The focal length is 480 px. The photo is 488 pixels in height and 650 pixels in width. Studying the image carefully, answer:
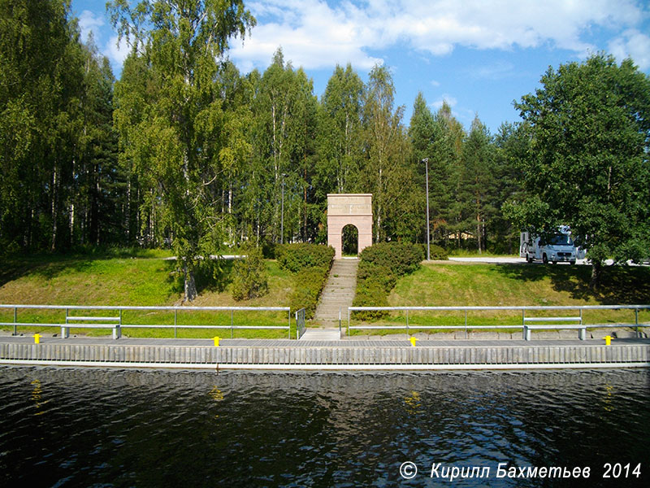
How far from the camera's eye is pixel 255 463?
385 inches

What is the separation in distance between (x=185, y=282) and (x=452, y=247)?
4096 centimetres

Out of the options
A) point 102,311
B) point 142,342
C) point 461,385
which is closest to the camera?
point 461,385

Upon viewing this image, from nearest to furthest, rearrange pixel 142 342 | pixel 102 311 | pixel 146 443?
1. pixel 146 443
2. pixel 142 342
3. pixel 102 311

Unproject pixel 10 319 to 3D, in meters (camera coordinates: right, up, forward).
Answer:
(-15.34, -3.66, 23.50)

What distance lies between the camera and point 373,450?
1030 cm

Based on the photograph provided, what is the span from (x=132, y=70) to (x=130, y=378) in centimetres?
3277

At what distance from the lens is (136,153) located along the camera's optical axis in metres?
25.0

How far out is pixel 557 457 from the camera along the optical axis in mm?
10008

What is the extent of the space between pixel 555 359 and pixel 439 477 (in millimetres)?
9243

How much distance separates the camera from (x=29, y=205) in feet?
117

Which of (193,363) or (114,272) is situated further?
(114,272)

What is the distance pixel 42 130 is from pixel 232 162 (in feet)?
46.0

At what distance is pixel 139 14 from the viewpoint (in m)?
26.5

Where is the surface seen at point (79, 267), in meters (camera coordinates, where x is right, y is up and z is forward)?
(-15.84, -1.54, 31.08)

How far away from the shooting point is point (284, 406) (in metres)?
12.9

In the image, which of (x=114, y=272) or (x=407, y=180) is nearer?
(x=114, y=272)

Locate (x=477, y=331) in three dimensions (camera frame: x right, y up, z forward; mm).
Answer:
(6452, -3699, 20422)

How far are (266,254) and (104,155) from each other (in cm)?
2093

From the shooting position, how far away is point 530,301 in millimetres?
26797

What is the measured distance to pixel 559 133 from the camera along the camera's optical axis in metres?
26.9

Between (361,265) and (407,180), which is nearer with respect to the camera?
(361,265)

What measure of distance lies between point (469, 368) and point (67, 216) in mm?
36007
